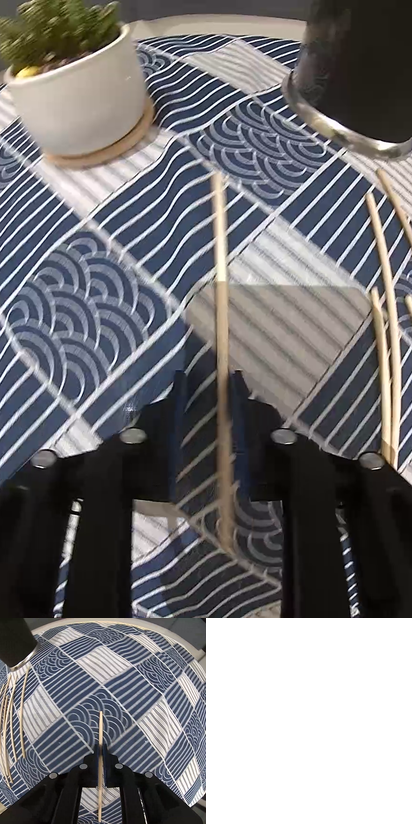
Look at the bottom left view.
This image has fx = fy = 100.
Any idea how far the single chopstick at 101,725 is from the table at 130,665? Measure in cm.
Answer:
approx. 12.0 centimeters
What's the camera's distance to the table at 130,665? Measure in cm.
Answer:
approx. 15.0 centimeters
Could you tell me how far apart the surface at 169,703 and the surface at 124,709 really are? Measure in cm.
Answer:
approx. 8.8 centimeters
